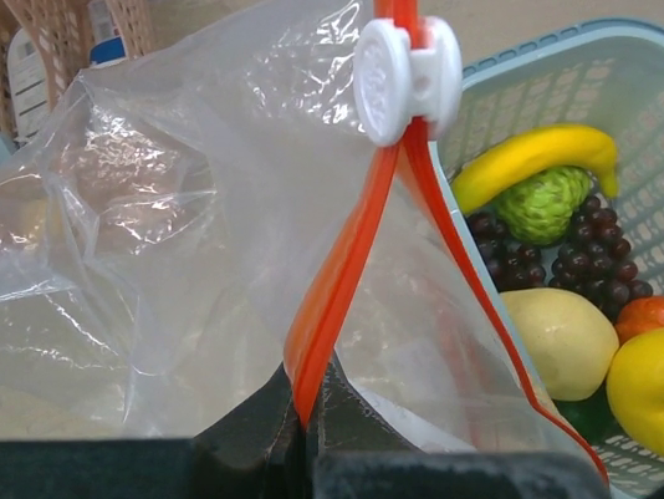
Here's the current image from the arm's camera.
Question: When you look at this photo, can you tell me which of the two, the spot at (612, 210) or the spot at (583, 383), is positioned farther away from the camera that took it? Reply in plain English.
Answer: the spot at (612, 210)

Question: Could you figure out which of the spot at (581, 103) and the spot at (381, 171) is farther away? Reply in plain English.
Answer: The spot at (581, 103), by depth.

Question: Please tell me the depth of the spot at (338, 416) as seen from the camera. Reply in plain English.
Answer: Somewhere near 8.6 cm.

